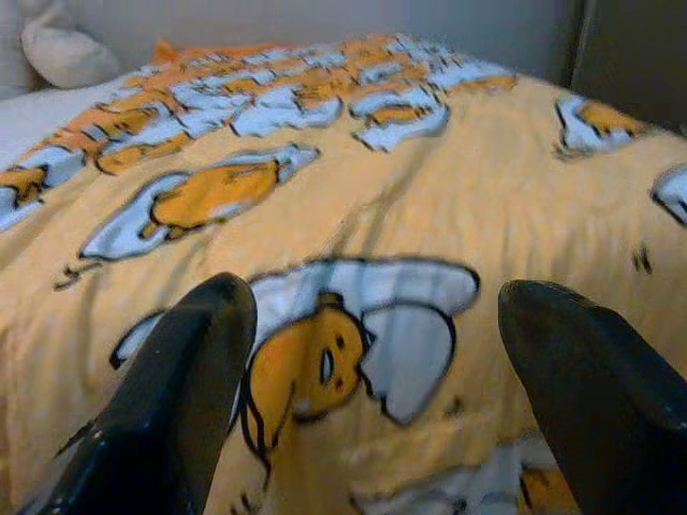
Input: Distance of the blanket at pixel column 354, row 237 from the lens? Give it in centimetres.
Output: The camera is 37.1 cm from the blanket at pixel column 354, row 237.
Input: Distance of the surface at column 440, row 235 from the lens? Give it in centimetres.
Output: The camera is 37.0 cm from the surface at column 440, row 235.
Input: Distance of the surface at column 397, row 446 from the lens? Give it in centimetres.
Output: The camera is 37.4 cm from the surface at column 397, row 446.
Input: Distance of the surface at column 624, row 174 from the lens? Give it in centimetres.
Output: The camera is 40.1 cm from the surface at column 624, row 174.
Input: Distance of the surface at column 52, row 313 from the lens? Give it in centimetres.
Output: The camera is 34.6 cm from the surface at column 52, row 313.
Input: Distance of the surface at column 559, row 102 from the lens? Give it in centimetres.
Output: The camera is 54.1 cm from the surface at column 559, row 102.
